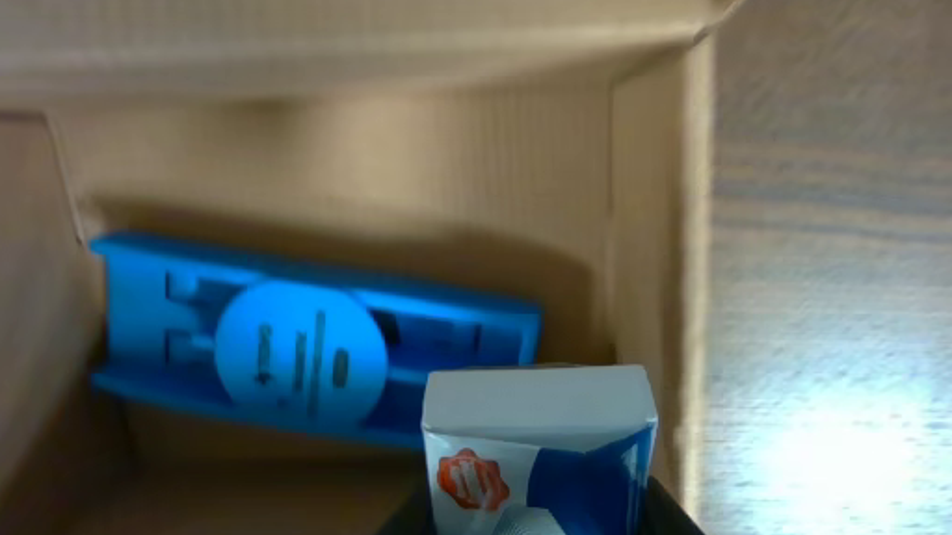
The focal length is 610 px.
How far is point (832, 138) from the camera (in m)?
0.196
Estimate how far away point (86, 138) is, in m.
0.197
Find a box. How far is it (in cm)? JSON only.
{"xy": [538, 433], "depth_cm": 7.3}
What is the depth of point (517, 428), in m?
0.073
